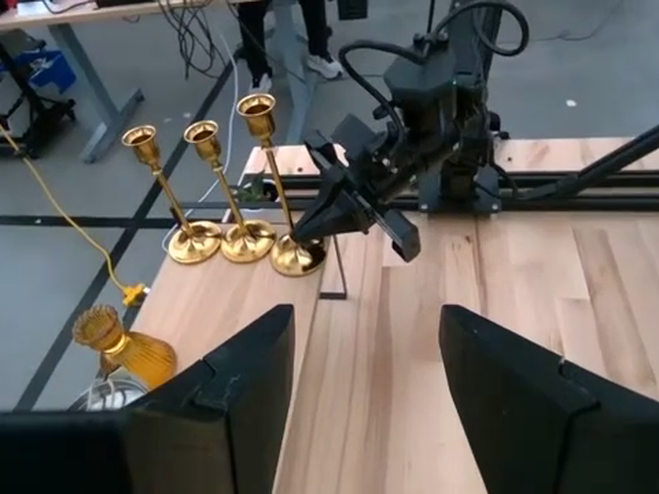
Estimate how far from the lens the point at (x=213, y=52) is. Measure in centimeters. From where the picture was taken, the point at (x=213, y=52) is about 315.1 centimeters away.
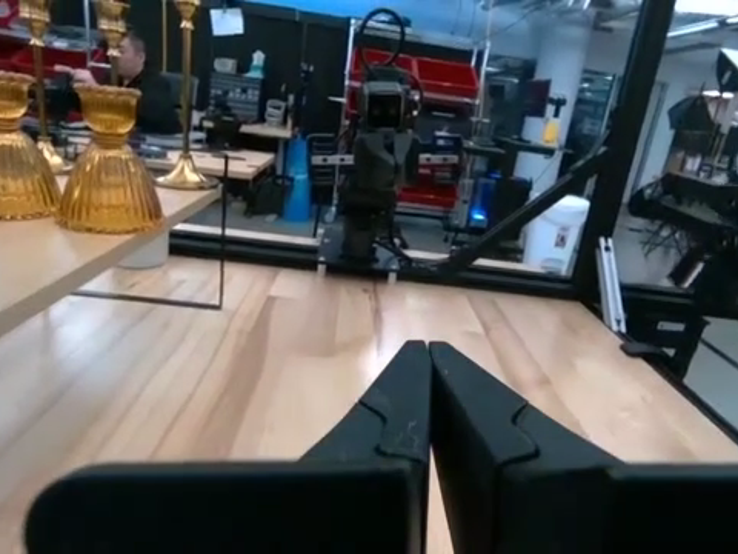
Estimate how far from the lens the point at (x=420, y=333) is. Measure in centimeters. From where the picture was taken, the point at (x=420, y=333) is about 59.9 centimeters away.
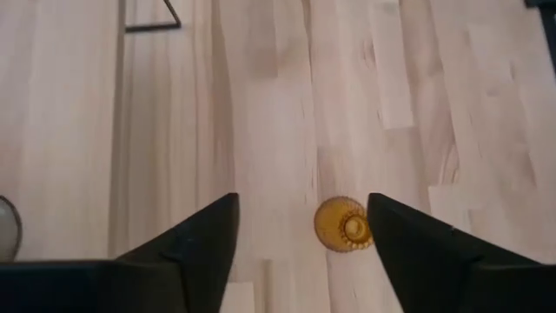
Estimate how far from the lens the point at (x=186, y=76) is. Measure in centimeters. From where the picture was taken, the point at (x=186, y=76) is about 40.2 centimeters away.
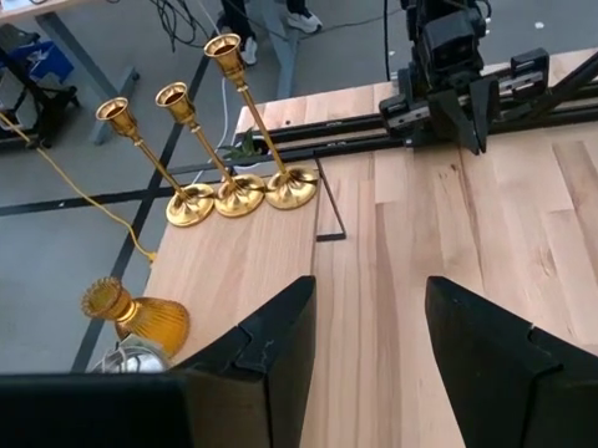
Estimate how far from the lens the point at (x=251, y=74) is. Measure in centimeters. From where the picture was taken, the point at (x=251, y=74) is about 256.8 centimeters away.
